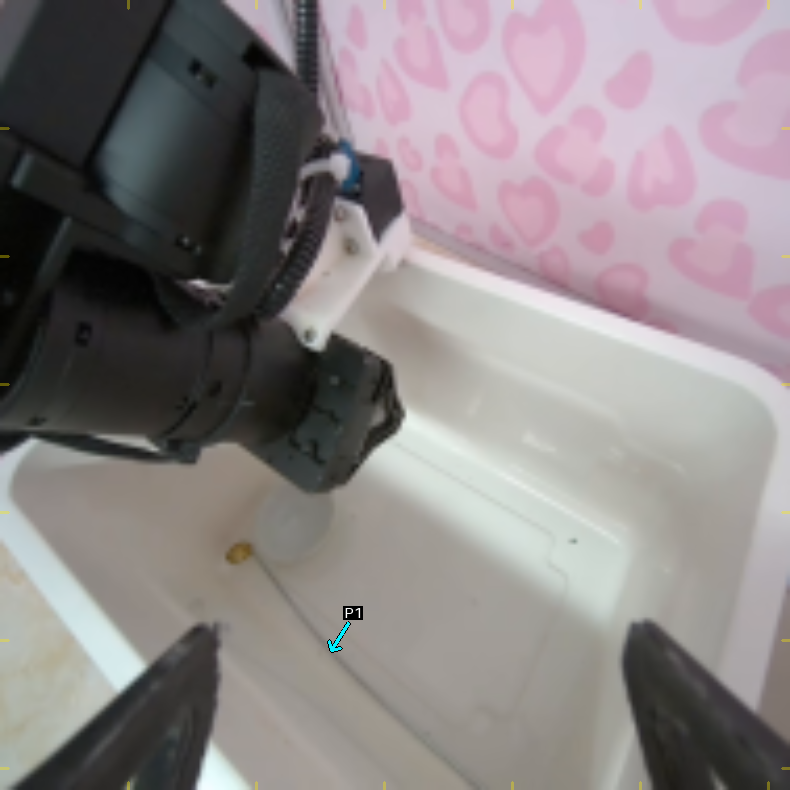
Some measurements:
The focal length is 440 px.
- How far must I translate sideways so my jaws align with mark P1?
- Left: 6 cm
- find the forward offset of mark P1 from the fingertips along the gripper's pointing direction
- Approximately 14 cm
